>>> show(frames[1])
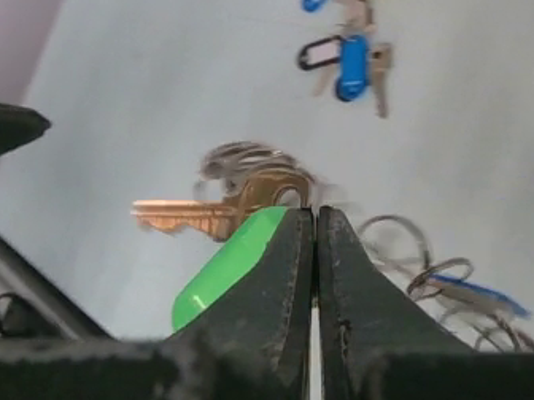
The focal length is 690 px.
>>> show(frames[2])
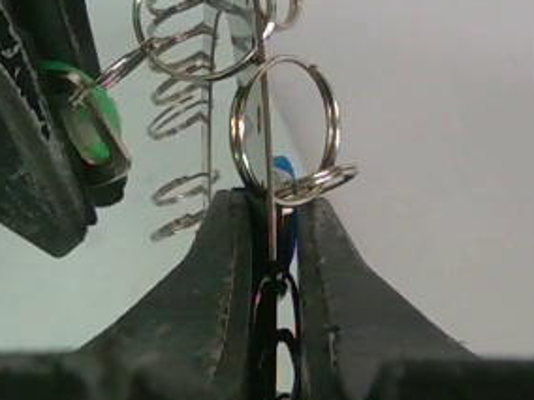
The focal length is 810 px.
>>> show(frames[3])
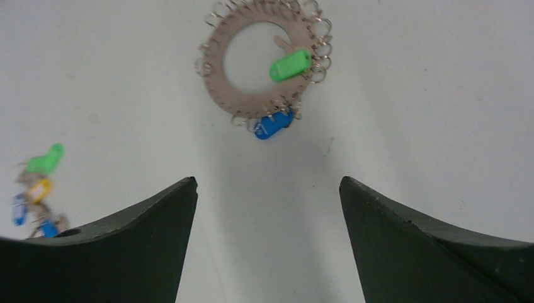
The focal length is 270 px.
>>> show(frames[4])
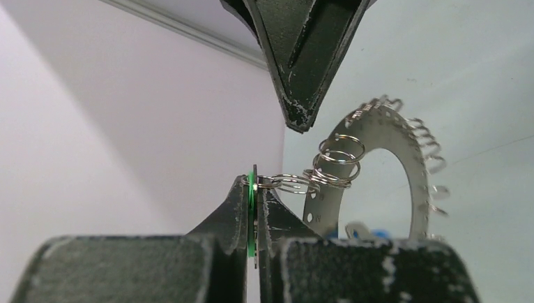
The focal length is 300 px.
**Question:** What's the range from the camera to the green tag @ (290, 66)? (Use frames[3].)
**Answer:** approximately 28.5 cm

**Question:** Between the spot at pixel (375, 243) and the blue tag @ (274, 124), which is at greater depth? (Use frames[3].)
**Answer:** the blue tag @ (274, 124)

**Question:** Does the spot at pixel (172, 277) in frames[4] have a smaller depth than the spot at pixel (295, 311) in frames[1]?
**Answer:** yes

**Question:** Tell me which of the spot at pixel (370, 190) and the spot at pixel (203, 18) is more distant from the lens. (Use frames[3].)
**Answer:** the spot at pixel (203, 18)

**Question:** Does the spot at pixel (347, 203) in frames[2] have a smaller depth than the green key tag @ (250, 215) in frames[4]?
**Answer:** no

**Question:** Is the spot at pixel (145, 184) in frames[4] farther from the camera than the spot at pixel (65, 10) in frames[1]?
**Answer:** no

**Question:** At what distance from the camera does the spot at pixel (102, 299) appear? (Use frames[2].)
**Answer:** approximately 54.4 cm

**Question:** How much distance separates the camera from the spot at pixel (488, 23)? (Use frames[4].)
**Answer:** approximately 42.6 cm

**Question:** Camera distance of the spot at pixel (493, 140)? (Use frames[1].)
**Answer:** approximately 42.1 cm

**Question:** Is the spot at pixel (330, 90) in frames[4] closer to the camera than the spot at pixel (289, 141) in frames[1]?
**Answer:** no

